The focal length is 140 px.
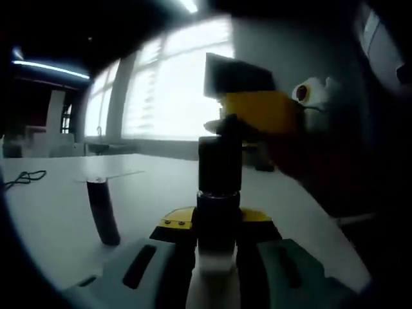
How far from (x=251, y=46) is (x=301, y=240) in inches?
61.63

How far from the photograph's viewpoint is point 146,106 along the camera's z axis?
1633 millimetres

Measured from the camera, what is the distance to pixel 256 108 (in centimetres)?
9.1

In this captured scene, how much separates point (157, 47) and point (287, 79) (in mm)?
1931

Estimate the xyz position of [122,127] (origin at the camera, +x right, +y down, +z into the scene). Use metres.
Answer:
(-1.462, -0.383, 1.879)

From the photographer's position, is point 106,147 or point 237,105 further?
point 106,147

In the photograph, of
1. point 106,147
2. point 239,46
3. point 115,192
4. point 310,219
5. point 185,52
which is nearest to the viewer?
point 310,219

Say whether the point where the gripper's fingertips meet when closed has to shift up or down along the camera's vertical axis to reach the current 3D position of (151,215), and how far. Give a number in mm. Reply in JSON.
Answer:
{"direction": "down", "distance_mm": 68}

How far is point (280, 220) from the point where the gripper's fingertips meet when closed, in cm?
16.5

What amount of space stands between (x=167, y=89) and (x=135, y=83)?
79.9cm

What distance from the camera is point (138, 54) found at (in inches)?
69.35

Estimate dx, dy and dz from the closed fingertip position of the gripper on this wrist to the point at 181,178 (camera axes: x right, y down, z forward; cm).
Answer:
(-10.4, 5.2, 36.8)

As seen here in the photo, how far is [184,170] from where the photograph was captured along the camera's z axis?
0.614 m

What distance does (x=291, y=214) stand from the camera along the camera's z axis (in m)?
0.214

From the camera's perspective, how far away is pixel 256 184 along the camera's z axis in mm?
452

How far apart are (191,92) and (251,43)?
0.881 meters

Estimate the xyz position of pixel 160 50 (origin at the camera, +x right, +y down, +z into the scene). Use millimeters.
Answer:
(-775, -1537, 1555)

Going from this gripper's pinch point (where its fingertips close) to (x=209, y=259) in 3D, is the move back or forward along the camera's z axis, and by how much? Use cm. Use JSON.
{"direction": "back", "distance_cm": 3.1}

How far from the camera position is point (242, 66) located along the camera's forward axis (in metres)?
0.936

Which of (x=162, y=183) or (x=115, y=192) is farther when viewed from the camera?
(x=162, y=183)

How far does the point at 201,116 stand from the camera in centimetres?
133.4

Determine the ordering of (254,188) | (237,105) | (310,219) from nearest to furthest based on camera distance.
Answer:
(237,105) < (310,219) < (254,188)

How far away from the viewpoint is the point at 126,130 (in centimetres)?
182.4

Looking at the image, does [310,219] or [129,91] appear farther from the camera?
[129,91]

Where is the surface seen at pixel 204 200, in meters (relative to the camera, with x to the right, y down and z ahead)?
(-0.004, 0.035, 0.092)

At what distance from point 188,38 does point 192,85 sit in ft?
2.635

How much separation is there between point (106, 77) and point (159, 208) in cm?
382.2
